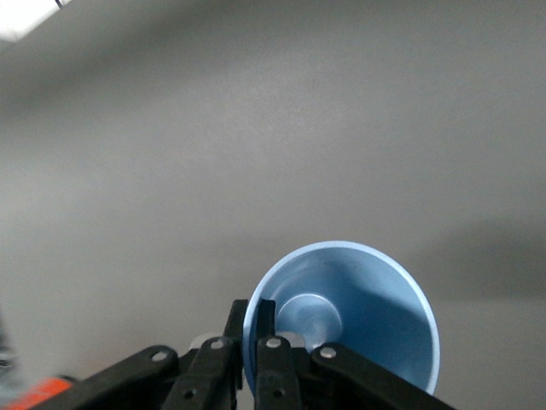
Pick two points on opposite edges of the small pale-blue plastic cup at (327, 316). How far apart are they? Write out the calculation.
Actual size ≈ 8.4 cm
Edges: (246, 316), (434, 318)
Apparent size = sqrt((434 - 246)^2 + (318 - 316)^2) = 188 px
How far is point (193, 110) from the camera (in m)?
0.48
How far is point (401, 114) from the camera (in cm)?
36.5
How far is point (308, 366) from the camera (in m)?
0.11
